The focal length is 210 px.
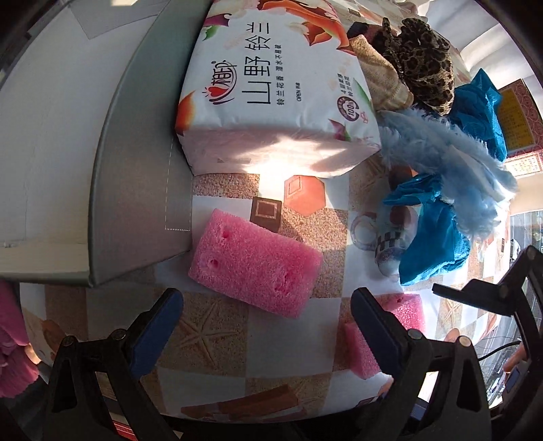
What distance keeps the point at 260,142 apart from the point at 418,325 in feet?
0.57

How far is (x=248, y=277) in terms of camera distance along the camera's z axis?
11.3cm

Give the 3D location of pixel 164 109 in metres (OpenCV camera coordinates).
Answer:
(-0.038, -0.046, 0.062)

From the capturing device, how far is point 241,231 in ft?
0.38

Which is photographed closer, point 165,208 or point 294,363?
point 165,208

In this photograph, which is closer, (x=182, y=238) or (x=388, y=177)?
(x=182, y=238)

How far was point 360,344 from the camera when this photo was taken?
0.389 feet

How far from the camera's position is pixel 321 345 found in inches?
5.24

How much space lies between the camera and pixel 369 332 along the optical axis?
8.3cm

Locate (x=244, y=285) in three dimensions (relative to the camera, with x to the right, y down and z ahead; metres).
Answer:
(-0.012, 0.030, 0.112)

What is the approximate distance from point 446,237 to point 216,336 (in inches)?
6.64

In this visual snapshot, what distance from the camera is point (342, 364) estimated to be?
0.13 meters

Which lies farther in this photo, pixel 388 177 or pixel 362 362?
pixel 388 177

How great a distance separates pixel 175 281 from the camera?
0.12 m

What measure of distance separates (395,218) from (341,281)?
0.07 m

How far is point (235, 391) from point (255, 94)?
0.591 feet

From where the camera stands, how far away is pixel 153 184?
63mm

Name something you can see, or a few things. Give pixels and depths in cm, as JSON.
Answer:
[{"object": "grey box", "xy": [101, 170], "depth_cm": 3.2}, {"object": "tissue pack", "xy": [271, 112], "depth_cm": 7.0}, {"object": "counter", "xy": [217, 370], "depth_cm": 12.1}]
